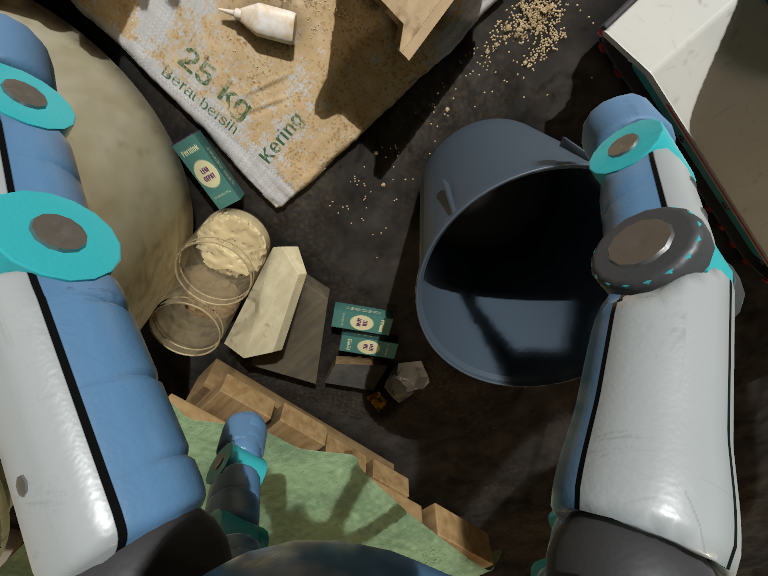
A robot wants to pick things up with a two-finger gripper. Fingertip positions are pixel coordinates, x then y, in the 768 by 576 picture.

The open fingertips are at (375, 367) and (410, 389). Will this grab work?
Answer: No

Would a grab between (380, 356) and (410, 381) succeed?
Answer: No

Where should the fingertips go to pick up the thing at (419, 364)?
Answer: [[390, 365], [420, 390]]

